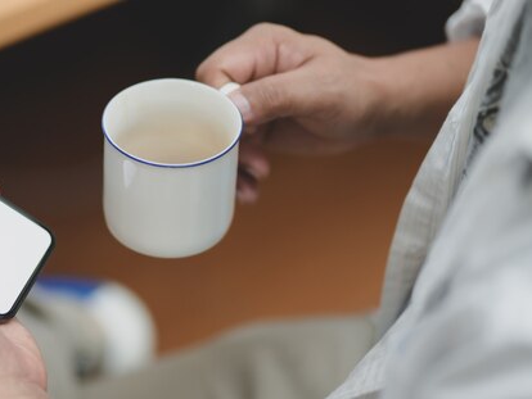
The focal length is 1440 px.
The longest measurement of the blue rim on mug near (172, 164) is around 72 mm.
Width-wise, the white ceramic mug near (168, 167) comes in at 71 mm.
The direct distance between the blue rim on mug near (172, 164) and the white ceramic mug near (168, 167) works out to 3 mm.
